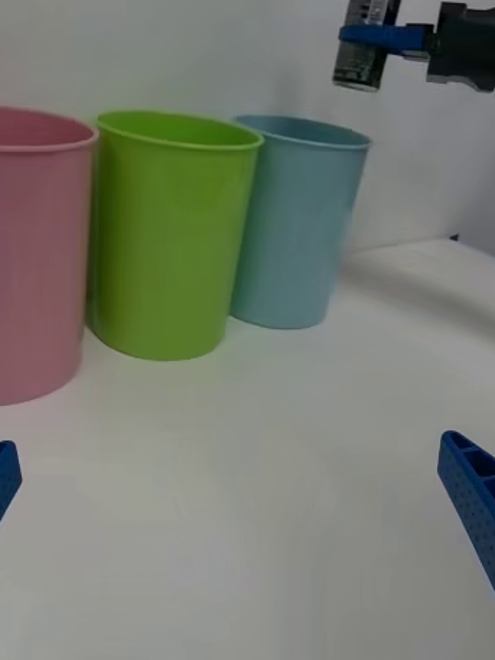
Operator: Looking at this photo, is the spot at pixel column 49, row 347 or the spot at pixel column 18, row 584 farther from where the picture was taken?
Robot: spot at pixel column 49, row 347
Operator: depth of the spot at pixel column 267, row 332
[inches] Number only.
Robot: 25
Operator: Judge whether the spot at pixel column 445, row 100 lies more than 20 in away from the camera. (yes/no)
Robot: yes
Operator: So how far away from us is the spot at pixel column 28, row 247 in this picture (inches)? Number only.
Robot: 16
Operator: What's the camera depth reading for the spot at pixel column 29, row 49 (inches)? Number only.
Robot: 19
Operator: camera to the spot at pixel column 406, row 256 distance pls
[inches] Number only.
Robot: 36
